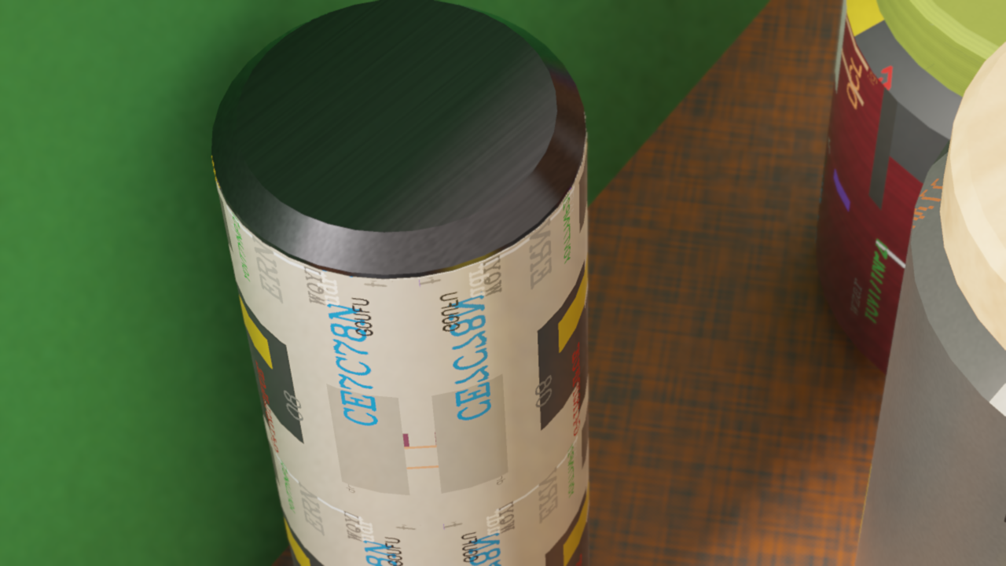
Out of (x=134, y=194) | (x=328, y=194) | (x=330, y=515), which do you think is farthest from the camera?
(x=330, y=515)

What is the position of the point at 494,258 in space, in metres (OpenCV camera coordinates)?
(-0.001, -0.003, 0.297)

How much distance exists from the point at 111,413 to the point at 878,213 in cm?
14.9

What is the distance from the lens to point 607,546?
0.42 metres

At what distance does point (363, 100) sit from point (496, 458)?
6.0 centimetres

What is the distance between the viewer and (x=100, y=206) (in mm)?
316

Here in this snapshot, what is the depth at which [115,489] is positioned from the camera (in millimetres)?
356

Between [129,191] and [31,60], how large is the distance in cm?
3.7

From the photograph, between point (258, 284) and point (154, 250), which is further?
point (154, 250)

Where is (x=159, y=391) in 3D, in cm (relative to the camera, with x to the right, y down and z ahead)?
(-5.5, 1.7, 35.4)

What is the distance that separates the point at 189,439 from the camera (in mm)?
369

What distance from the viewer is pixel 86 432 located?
34.0 centimetres

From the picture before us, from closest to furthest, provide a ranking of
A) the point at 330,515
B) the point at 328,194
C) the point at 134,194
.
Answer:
the point at 328,194 < the point at 134,194 < the point at 330,515

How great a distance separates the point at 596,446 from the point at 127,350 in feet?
0.40

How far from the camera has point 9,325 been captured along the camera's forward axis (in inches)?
12.22

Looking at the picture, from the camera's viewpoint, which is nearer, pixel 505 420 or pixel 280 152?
pixel 280 152

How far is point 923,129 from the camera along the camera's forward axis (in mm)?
380

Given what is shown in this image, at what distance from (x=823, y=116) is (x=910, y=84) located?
0.346 ft

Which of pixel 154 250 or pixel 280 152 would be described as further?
pixel 154 250

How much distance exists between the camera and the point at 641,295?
1.498 feet

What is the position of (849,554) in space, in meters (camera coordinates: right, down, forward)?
(0.066, 0.051, 0.415)

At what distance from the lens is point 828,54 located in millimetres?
499
